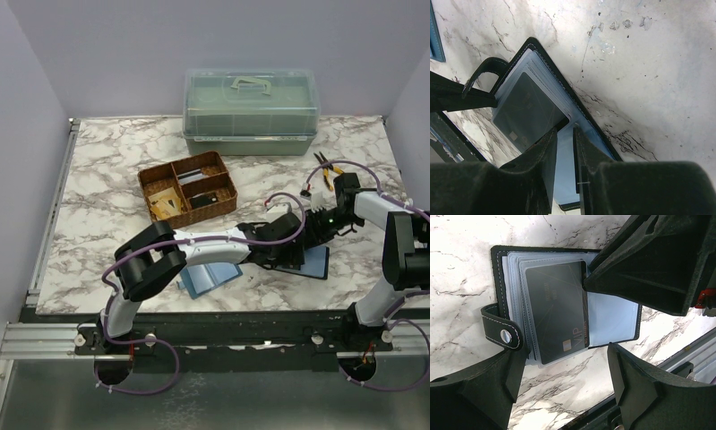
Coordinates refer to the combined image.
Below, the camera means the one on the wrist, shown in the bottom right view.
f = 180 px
Let me know the depth of the dark card @ (557,313). Report lengths in millimetres. Roughly is fine.
152 millimeters
Let me know the depth of the black card holder @ (498,282). Report lengths in millimetres. Roughly is fine.
132 millimeters
Let me know the depth of the spot at (506,330). Report lengths in millimetres. Roughly is fine.
113 millimeters
Let me know the depth of the spot at (594,277). Report lengths in millimetres. Roughly is fine.
136 millimeters
Let me know the depth of the spot at (687,329). Report lengths in millimetres. Roughly is fine.
295 millimeters
Let me know the depth of the spot at (539,377). Report lengths in millimetres. Roughly is fine.
183 millimeters
